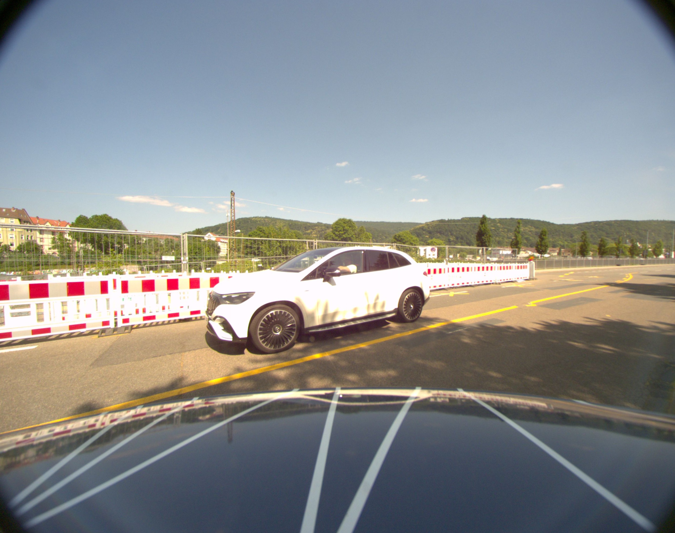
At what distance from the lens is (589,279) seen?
16.3 metres

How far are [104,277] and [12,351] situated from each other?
68.1 feet

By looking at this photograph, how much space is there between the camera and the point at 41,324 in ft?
18.1

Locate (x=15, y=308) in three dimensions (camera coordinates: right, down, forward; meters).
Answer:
(-5.02, 0.61, 3.68)

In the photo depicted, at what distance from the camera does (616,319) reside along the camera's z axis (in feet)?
20.2

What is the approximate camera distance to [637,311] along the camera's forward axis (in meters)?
7.18

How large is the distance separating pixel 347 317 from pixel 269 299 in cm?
144

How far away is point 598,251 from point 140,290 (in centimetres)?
6346

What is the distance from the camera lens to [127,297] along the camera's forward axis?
448cm

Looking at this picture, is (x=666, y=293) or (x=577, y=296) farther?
(x=666, y=293)

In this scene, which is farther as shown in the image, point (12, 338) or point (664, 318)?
point (664, 318)

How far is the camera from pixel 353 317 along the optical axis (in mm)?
4260

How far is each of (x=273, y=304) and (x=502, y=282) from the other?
13.8 m

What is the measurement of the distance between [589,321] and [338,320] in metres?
6.69

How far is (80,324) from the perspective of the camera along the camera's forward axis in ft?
15.1

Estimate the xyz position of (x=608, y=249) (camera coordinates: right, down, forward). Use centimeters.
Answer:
(4763, -345, 4190)

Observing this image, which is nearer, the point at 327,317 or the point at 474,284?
the point at 327,317

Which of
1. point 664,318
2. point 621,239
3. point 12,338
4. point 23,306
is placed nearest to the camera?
point 23,306

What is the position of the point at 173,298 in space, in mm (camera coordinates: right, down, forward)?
(-3433, 607, 4921)

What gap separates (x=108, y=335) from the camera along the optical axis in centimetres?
454

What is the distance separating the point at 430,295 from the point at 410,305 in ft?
2.86

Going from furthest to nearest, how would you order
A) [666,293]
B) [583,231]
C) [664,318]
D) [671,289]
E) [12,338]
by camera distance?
[583,231], [671,289], [666,293], [664,318], [12,338]

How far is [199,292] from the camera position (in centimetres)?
524
